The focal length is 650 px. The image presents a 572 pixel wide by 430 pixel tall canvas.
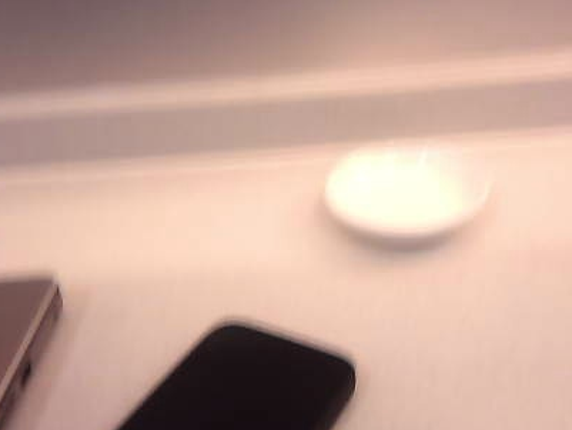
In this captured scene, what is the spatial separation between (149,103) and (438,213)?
22.8 centimetres

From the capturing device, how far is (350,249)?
39.9cm

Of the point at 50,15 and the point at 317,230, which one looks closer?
the point at 317,230

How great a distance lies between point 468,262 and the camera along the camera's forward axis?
1.238ft

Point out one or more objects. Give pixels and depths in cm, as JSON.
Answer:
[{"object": "phone", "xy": [217, 422], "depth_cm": 27.6}, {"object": "small white dish", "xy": [404, 190], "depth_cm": 43.9}]

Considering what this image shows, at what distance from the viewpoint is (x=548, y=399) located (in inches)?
11.22

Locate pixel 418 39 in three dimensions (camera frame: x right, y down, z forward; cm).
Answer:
(9.7, -12.8, 47.8)

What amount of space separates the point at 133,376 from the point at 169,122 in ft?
0.750

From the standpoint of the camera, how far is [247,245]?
0.411m

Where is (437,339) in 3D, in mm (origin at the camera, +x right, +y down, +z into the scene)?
(77, 63, 324)

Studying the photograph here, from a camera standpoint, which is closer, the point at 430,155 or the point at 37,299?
the point at 37,299

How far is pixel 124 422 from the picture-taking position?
0.282 meters

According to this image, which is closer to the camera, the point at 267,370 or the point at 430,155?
the point at 267,370

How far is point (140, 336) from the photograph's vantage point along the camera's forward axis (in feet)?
1.133

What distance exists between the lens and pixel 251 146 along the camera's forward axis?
50.3 centimetres

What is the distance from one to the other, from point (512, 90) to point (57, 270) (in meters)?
0.340

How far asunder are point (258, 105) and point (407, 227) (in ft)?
0.513

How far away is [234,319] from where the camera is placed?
1.150 ft
